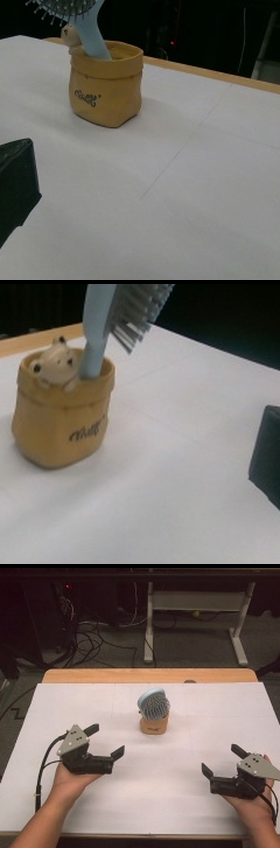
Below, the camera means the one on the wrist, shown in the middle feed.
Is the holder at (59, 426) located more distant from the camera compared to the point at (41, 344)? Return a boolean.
false
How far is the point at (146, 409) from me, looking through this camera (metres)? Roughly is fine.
That's 0.37 metres.
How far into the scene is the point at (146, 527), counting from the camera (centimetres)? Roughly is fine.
Looks like 23 centimetres.
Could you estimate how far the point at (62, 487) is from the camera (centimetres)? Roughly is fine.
The depth is 24 centimetres.
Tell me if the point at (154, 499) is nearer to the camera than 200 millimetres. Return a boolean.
false
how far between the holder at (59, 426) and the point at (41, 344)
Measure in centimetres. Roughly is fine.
Close to 32 centimetres.
